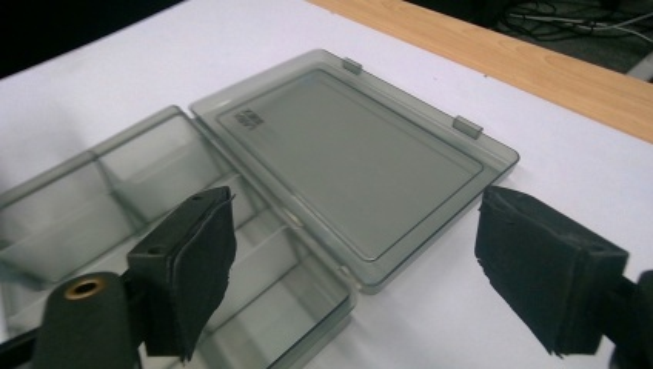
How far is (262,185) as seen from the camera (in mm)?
241

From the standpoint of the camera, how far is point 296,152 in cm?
25.9

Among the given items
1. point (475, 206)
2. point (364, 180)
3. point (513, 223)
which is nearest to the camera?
point (513, 223)

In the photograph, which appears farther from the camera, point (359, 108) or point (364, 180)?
point (359, 108)

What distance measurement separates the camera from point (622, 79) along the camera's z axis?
11.50 inches

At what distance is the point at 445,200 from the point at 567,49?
160.5 cm

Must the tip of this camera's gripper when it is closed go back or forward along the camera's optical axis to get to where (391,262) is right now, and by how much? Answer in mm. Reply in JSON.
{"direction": "forward", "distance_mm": 83}

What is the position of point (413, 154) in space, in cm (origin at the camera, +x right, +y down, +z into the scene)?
(6.4, -2.2, 24.4)

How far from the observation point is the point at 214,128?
289mm

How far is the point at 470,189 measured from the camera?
0.720ft

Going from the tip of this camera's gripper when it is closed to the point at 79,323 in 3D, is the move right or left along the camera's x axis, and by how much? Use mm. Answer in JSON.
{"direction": "left", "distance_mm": 47}

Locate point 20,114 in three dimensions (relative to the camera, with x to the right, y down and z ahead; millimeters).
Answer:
(-310, -71, 338)

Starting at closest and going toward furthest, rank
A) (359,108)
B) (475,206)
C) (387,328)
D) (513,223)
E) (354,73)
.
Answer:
(513,223) → (387,328) → (475,206) → (359,108) → (354,73)

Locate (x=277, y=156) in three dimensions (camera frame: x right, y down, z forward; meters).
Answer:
(-0.037, -0.022, 0.259)

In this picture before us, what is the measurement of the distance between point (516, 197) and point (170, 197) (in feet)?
0.70

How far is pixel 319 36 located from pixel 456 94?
0.17m

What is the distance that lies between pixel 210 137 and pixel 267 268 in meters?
0.09

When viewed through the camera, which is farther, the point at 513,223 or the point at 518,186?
the point at 518,186

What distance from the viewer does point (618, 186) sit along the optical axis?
20.7cm

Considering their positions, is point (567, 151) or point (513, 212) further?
point (567, 151)

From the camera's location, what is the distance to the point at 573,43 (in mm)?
1413

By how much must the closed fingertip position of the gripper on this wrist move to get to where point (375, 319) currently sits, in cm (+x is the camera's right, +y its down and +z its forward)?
(1.7, 6.5, 6.6)

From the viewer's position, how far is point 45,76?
38.0 cm

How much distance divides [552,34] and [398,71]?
1594 mm

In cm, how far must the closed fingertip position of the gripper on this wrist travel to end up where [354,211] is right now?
10.8

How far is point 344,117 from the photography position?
27.7cm

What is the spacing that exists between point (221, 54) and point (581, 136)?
340 millimetres
